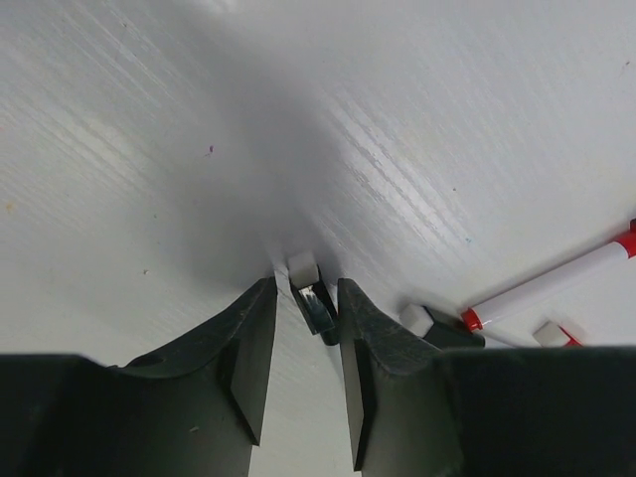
the spot at x=238, y=123 → the spot at x=296, y=17 length (inches)	1.4
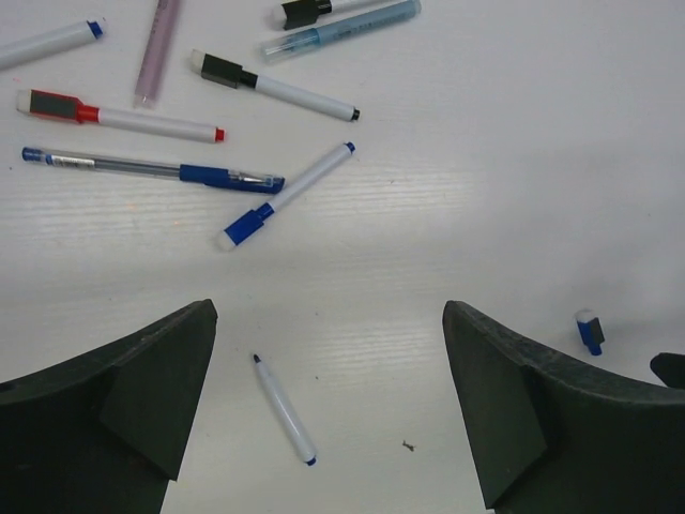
the spot at x=146, y=376 → the spot at x=450, y=177 length (inches)	10.4
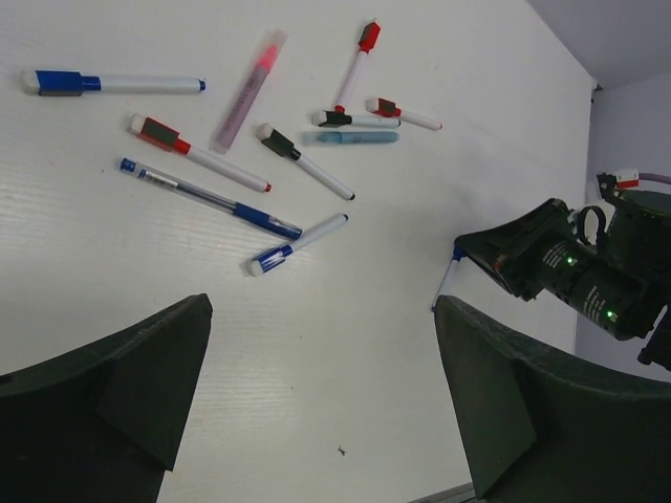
the spot at x=520, y=425 → the spot at x=399, y=319 length (inches)	14.5
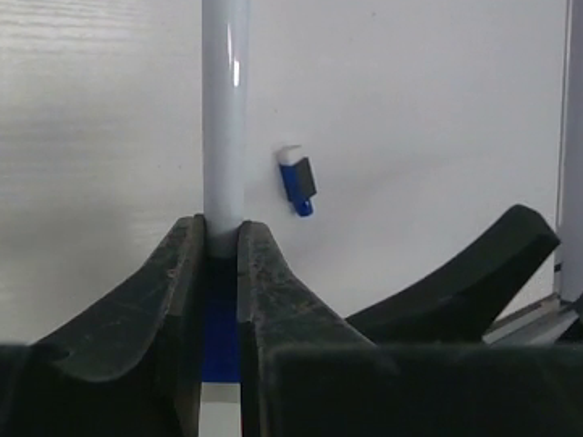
the spot at x=338, y=247 → the spot at x=545, y=145 length (inches)	11.3
